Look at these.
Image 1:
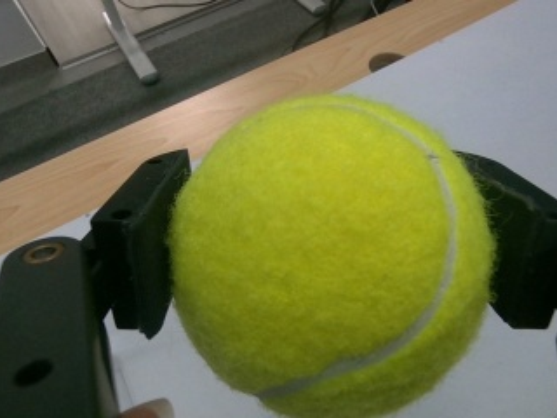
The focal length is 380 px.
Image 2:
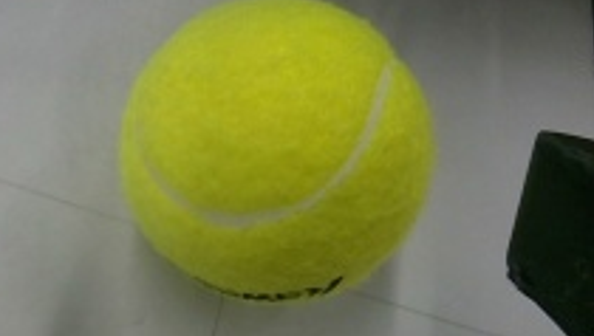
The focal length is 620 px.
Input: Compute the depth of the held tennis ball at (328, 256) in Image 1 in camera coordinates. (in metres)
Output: approx. 0.070 m
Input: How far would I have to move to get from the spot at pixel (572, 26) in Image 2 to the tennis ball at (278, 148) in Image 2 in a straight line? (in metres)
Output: approx. 0.182 m
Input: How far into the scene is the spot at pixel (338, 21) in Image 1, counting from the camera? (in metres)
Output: approx. 1.606 m
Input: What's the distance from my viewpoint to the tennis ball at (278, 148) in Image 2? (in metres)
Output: approx. 0.109 m
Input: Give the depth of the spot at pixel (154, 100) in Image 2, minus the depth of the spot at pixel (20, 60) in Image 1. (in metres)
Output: -1.351 m
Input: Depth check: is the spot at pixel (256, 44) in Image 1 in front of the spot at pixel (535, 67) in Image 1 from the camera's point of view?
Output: no
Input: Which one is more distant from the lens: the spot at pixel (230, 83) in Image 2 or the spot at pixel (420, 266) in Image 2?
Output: the spot at pixel (420, 266) in Image 2
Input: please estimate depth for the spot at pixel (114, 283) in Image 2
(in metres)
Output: approx. 0.147 m
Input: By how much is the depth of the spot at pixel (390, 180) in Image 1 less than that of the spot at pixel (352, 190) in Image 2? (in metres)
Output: 0.041 m
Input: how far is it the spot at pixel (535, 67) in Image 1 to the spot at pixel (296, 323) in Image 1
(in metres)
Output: approx. 0.446 m
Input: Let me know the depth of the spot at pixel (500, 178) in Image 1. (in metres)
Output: approx. 0.091 m
